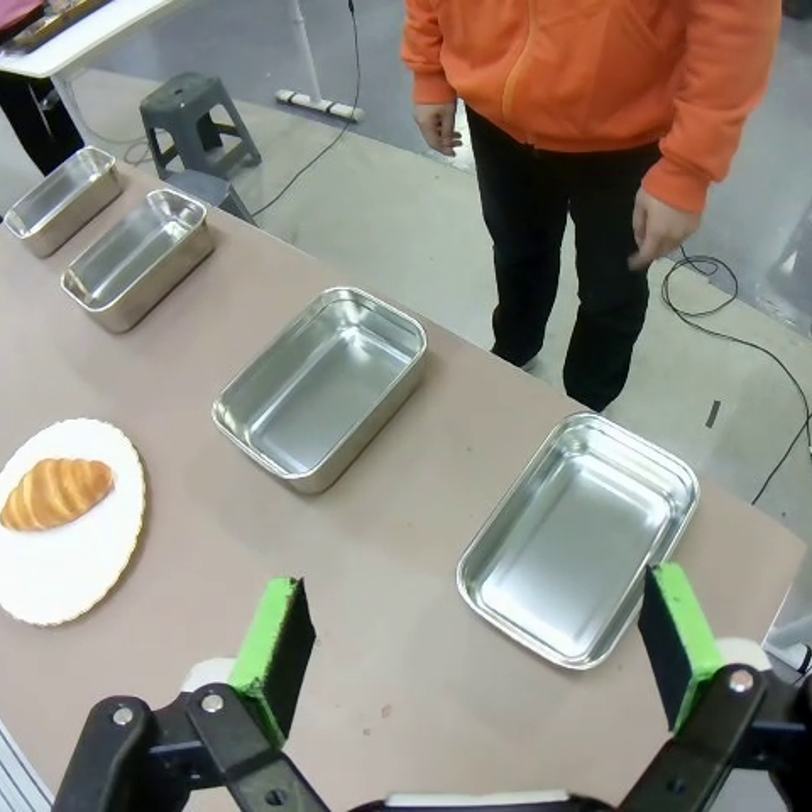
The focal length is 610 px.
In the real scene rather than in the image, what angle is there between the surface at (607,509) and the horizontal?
about 2°

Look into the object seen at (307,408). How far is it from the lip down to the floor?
about 5.1 cm

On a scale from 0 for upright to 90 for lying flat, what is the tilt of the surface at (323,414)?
about 88°

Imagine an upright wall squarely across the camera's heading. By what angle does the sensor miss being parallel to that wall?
about 58°

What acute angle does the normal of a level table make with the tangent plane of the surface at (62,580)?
about 83°

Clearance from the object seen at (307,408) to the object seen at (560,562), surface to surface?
about 12.4 cm

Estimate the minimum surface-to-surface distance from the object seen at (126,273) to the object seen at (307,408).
about 19.2 cm

